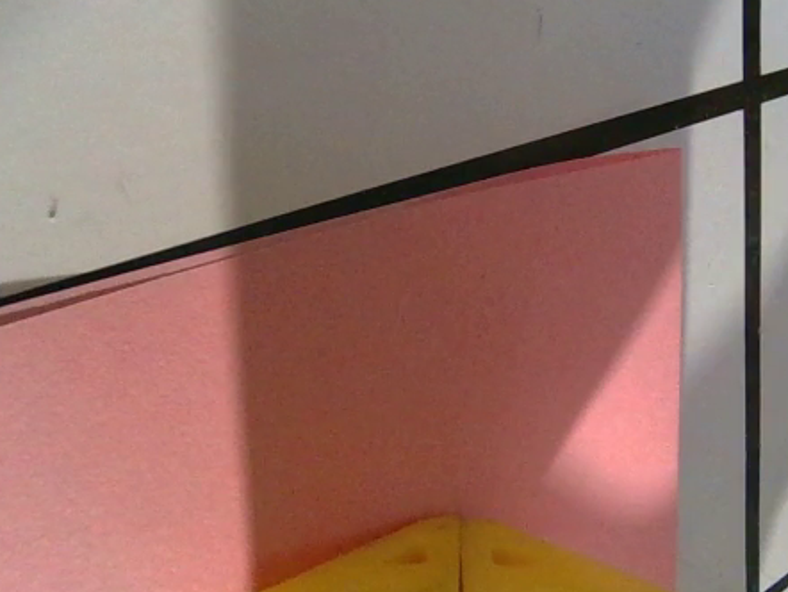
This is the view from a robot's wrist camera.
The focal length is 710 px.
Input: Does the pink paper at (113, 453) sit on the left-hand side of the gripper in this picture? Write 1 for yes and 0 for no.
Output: 1
